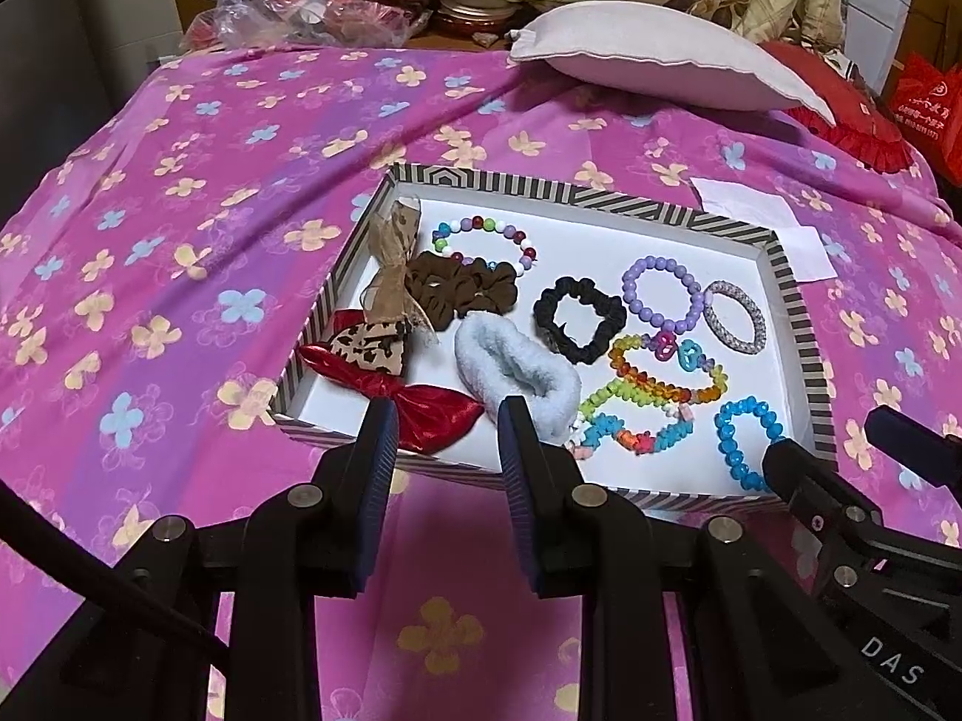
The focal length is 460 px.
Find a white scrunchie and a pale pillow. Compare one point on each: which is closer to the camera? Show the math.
White scrunchie: pixel (500, 362), depth ~ 23.5 cm
Pale pillow: pixel (644, 48), depth ~ 41.0 cm
Comparison: 23.5 < 41.0
Closer: white scrunchie
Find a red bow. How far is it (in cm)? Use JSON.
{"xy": [435, 415], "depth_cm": 24.0}
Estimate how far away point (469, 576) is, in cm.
19.9
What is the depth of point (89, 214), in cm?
39.7
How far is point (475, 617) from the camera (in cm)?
18.5
